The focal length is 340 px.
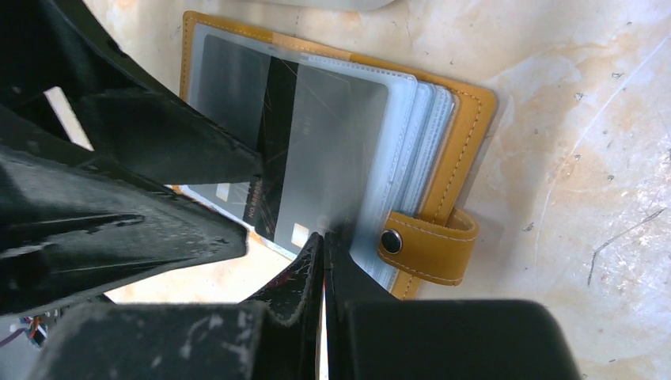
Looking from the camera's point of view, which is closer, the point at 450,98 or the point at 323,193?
the point at 450,98

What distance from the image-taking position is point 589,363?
11.4cm

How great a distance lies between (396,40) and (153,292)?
0.818ft

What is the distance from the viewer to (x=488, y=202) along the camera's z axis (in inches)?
4.83

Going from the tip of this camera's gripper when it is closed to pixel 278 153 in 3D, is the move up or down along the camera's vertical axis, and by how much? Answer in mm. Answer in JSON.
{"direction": "up", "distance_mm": 38}

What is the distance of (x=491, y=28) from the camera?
0.371ft

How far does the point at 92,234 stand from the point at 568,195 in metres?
0.156

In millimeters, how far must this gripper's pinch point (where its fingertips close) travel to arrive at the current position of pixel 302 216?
17

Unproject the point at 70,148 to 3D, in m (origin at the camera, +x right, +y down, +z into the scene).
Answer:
(-0.077, -0.013, 0.098)

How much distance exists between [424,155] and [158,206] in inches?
3.62

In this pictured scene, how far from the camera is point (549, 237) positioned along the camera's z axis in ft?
0.375

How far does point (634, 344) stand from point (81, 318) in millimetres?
145

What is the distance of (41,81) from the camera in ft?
0.442

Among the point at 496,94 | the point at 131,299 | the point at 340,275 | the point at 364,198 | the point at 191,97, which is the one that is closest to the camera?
the point at 340,275

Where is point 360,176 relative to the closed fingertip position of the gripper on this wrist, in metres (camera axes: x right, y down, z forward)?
(0.014, -0.027, -0.011)

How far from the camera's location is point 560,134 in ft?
0.354

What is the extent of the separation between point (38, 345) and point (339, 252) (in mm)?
523

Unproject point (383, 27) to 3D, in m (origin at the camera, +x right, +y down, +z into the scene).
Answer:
(0.018, -0.064, 0.132)

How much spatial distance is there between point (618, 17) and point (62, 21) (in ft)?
0.604

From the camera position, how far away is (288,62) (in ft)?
0.484

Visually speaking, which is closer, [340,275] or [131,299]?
[340,275]

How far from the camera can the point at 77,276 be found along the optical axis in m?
0.118

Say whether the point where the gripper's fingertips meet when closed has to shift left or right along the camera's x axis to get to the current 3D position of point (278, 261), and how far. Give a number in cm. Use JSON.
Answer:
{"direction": "left", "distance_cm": 2.7}

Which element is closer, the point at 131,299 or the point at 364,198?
the point at 364,198

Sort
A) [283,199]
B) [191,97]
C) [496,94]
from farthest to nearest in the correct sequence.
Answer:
[191,97] > [283,199] > [496,94]

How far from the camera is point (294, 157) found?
0.506 ft

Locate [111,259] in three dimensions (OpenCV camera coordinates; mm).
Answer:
(-79, 24, 119)
